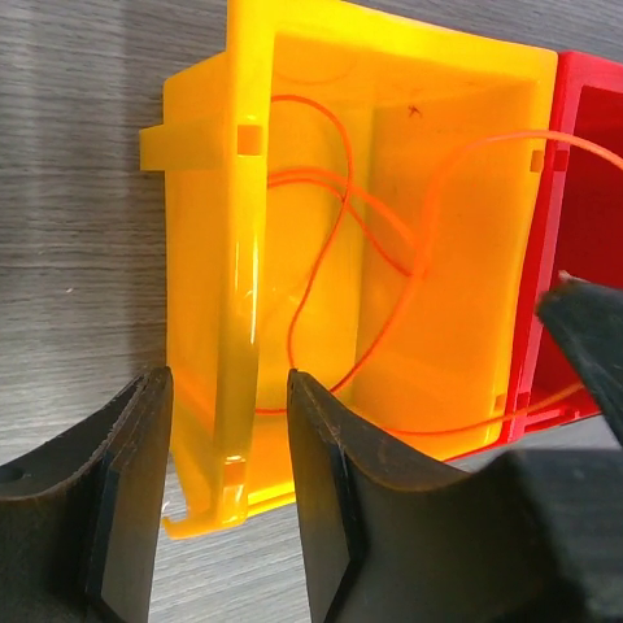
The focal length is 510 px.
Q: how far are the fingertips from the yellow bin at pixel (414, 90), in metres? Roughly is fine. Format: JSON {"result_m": 0.12}
